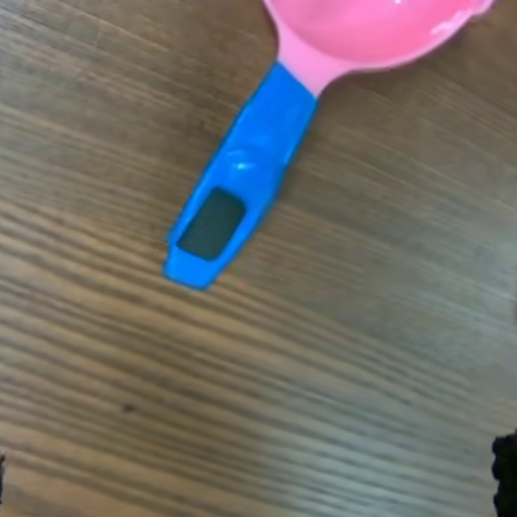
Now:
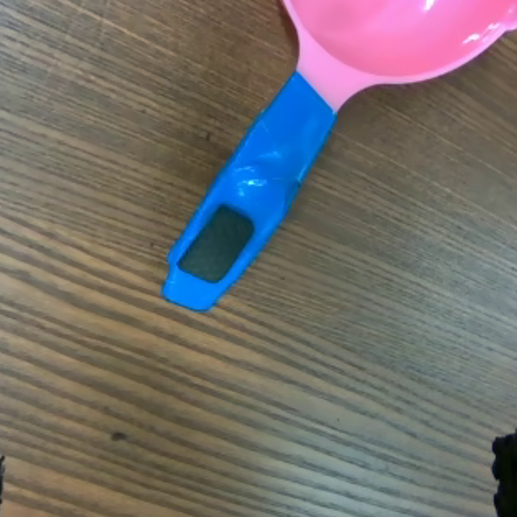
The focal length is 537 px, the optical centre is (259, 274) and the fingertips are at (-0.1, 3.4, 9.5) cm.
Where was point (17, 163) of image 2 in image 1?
[27, 156]
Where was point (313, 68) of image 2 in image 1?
[293, 58]
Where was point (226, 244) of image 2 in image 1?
[221, 225]
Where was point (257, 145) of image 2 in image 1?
[245, 131]
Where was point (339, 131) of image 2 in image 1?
[324, 116]
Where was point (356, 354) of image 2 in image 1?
[349, 327]
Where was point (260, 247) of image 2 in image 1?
[254, 227]
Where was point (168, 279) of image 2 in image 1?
[169, 258]
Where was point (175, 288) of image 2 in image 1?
[175, 267]
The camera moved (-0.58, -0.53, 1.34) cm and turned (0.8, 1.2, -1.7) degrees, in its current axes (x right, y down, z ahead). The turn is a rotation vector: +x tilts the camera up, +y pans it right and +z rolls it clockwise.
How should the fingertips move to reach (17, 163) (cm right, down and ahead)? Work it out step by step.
Same point in image 1: (27, 156)
Lens distortion: small
Without the rotation = (27, 156) rotated by (-0.8, -1.2, 1.7) degrees = (18, 156)
Parallax in y = 156 - 163 = -7 px, too small to triangulate
Estimated depth ≈ 16.1 cm
Right of the camera = (x - centre x) × depth / focal length = (17 - 259) × 16.1 / 537 = -7.3 cm
Down from the camera = (y - centre y) × depth / focal length = (163 - 274) × 16.1 / 537 = -3.3 cm
Offset = (right, down, depth) - fingertips = (-7.3, -3.3, 16.1) - (-0.1, 3.4, 9.5) = (-7.2, -6.7, 6.6) cm
Would closing now pinch that exact spot? no
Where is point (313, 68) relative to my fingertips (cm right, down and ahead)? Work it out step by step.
Same point in image 1: (293, 58)
Lens distortion: small
Without the rotation = (293, 58) rotated by (-0.8, -1.2, 1.7) degrees = (288, 68)
Parallax in x = 288 - 313 = -25 px
Pixels from centre = 288 - 259 = 29 px
Depth = (focal length × move right - pixels from centre × move ahead) / parallax = (537 × (-0.58) - 29 × 1.34) / (-25) = (-311.46 - 38.86) / (-25) = -350.32 / (-25) = 14.0 cm
Right of the camera = (x - centre x) × depth / focal length = (313 - 259) × 14.0 / 537 = 1.4 cm
Down from the camera = (y - centre y) × depth / focal length = (68 - 274) × 14.0 / 537 = -5.4 cm
Offset = (right, down, depth) - fingertips = (1.4, -5.4, 14.0) - (-0.1, 3.4, 9.5) = (1.5, -8.8, 4.5) cm
Would closing now pinch that exact spot? no
